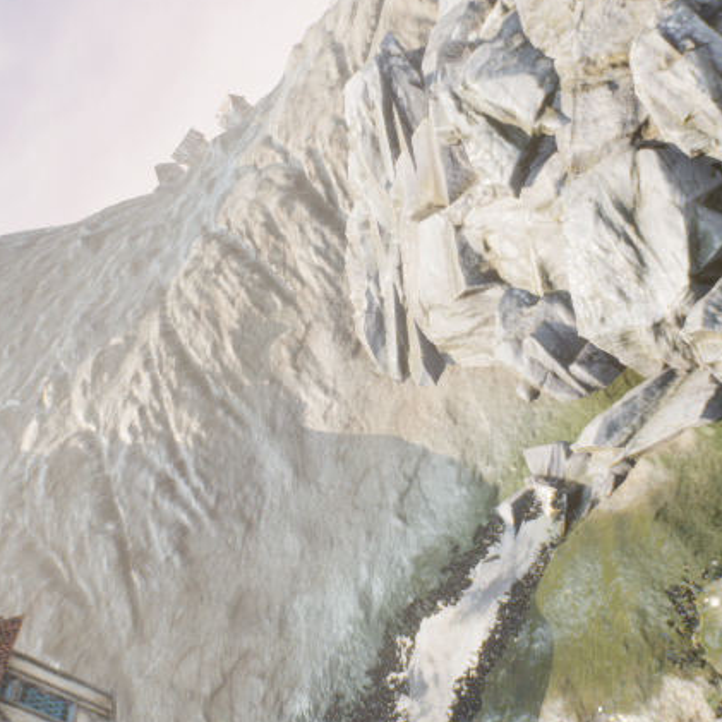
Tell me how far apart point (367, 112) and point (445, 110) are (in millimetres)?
7358

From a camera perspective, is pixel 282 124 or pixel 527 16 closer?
pixel 527 16

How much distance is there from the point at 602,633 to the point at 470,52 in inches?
832

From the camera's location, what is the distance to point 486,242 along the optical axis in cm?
2330

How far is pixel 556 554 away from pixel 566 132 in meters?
13.7

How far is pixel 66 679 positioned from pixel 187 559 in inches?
772

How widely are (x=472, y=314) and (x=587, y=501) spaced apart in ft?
31.1

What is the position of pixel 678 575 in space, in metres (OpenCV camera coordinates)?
(7.27, 4.85, 13.86)

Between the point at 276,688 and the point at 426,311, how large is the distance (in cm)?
1795

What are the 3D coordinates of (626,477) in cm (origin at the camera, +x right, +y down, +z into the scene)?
(792, 338, 1760)

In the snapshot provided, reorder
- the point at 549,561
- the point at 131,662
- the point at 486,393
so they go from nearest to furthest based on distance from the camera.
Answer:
the point at 549,561, the point at 486,393, the point at 131,662

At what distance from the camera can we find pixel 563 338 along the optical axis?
20.9m

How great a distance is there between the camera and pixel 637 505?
16.2m

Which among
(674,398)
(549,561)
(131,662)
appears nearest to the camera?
(674,398)

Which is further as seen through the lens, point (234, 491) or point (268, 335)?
point (268, 335)

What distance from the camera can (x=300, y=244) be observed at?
127ft

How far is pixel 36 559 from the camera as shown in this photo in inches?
1612

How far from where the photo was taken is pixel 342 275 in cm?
3549

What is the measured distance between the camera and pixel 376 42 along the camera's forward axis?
127ft

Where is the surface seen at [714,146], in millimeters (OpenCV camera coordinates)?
(9636, -5950, 15202)

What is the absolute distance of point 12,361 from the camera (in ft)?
235

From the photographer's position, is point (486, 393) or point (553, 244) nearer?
point (553, 244)

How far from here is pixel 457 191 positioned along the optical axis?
2401 cm
